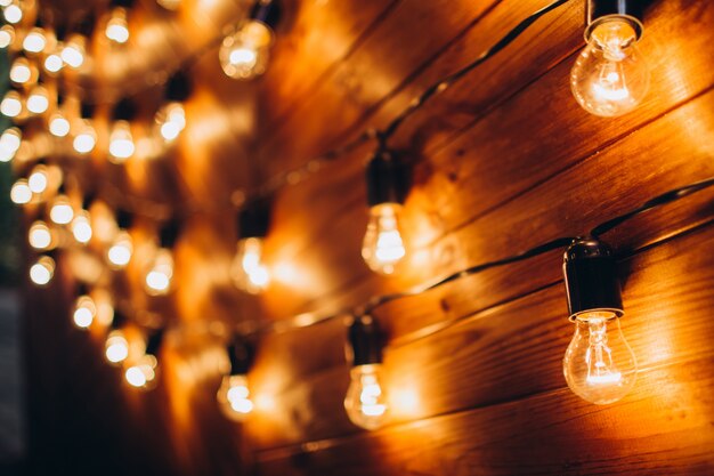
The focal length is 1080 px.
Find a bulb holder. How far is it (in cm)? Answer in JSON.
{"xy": [591, 277], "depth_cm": 72.9}
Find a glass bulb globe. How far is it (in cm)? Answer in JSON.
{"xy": [610, 71], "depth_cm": 72.1}
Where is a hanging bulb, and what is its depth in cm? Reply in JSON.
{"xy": [595, 325], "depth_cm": 74.0}
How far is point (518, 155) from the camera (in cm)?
88.7
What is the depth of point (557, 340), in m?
0.830
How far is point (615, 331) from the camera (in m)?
0.766
